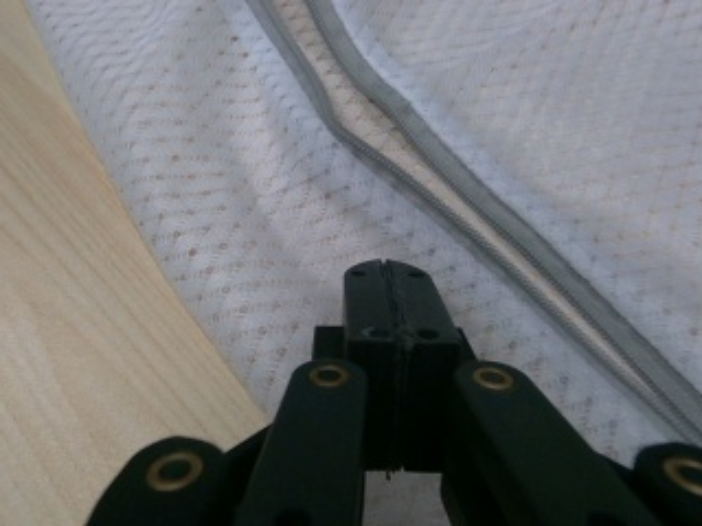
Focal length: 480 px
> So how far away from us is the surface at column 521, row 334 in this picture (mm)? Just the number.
114
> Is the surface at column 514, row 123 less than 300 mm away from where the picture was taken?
Yes.
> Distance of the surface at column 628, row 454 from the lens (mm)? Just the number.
103
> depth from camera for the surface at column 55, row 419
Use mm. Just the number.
107
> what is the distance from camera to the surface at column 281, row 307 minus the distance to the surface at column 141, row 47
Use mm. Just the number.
-27
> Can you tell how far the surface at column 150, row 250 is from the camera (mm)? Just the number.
123
